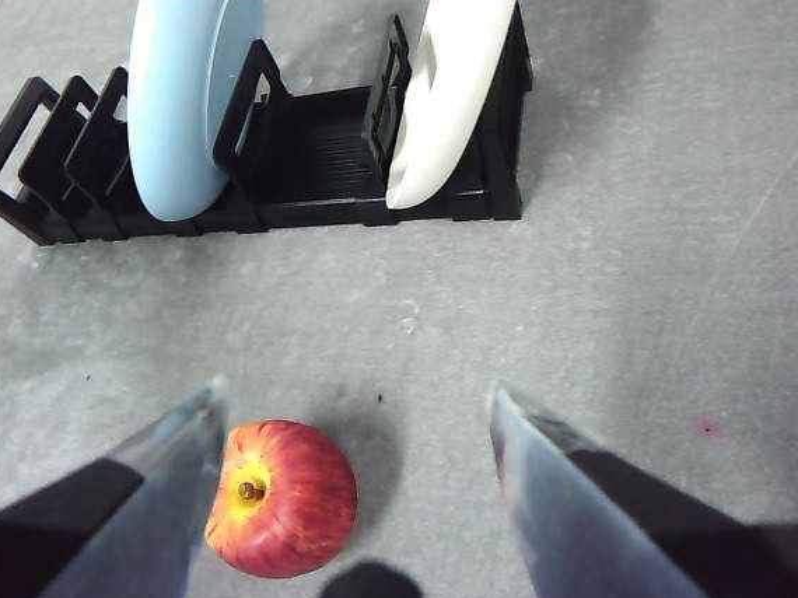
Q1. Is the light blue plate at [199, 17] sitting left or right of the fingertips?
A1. Left

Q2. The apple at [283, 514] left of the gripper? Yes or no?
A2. Yes

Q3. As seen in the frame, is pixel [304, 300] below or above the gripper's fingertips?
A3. Above

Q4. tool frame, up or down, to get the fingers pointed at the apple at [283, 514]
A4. Down

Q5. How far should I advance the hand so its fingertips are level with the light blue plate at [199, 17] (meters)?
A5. About 0.229 m

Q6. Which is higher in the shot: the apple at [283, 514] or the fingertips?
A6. The fingertips

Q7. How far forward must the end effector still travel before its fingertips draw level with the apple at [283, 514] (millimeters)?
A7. About 98 mm

